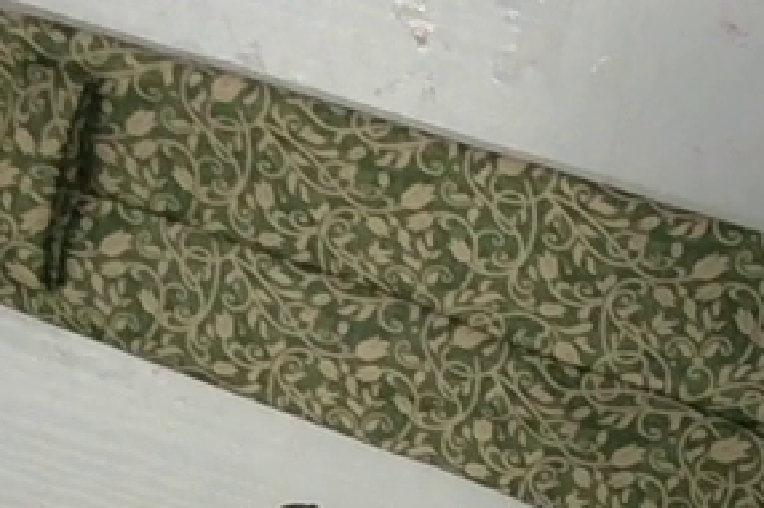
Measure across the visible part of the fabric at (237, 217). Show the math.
Real size: about 6.5 cm
Edges: (187, 370), (281, 88)
Size in the image = sqrt((281 - 187)^2 + (370 - 88)^2) = 297 px
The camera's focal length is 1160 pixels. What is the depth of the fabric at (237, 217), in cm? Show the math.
Distance = focal length * real size / size in the image = 1160 * 6.5 / 297 = 25.4 cm
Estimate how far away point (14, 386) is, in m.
0.27
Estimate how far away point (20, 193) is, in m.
0.23
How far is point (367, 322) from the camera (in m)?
0.25
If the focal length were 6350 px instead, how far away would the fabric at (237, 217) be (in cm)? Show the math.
Distance = focal length * real size / size in the image = 6350 * 6.5 / 297 = 139.0 cm
